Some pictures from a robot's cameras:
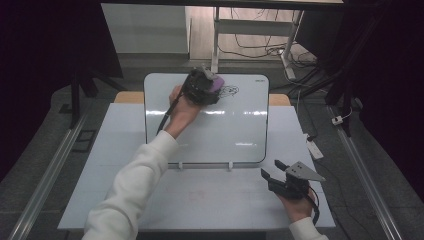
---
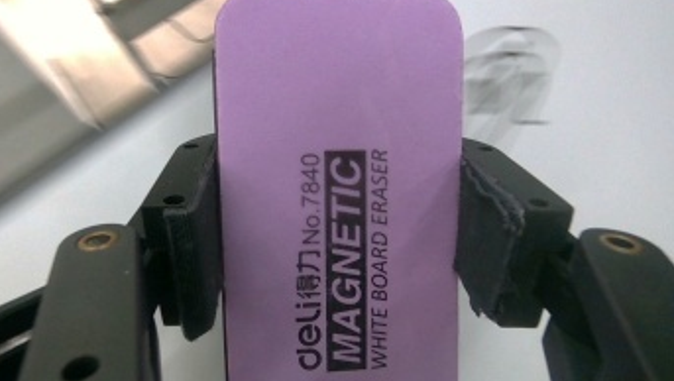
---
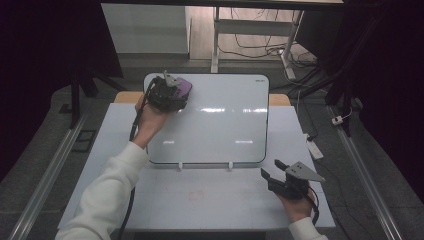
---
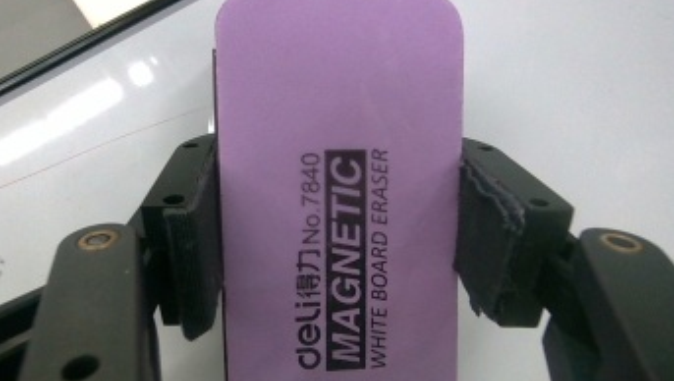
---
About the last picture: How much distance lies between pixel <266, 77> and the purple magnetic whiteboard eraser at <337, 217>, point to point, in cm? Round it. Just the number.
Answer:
4
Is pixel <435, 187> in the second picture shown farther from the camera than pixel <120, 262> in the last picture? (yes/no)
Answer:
yes
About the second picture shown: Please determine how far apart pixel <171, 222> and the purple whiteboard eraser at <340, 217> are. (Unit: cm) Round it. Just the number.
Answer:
4
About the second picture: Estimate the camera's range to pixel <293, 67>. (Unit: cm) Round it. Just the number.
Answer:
10
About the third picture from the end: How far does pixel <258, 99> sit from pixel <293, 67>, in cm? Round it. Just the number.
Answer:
1
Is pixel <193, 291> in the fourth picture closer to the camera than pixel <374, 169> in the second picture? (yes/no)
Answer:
yes
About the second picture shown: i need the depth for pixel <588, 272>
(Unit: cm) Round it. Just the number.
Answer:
7
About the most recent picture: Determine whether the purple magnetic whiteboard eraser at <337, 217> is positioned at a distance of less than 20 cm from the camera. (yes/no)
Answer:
yes
